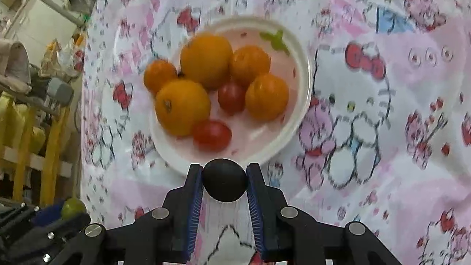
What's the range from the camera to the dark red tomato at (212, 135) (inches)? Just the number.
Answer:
8.8
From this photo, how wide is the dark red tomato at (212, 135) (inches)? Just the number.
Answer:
1.6
